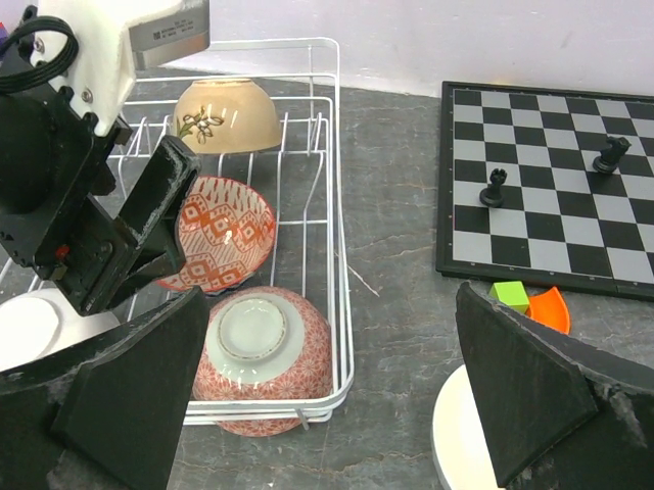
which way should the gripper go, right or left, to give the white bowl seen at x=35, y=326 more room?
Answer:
right
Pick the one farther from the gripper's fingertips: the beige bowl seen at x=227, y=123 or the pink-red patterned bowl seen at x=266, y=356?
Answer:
the beige bowl
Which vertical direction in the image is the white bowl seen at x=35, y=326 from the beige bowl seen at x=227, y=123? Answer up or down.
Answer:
down
